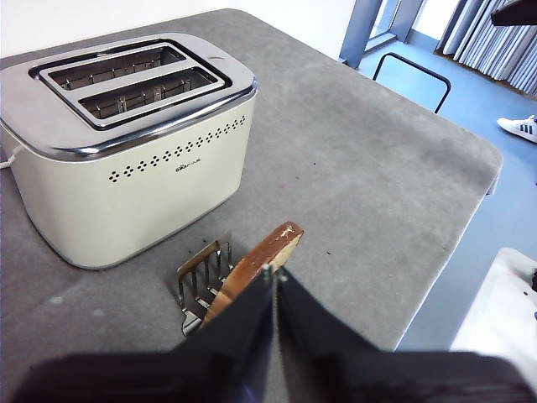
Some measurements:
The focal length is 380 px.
**how far from the rack at (202, 278) are the gripper tips right now
Measure in cm. Return JSON.**
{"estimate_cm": 33.2}

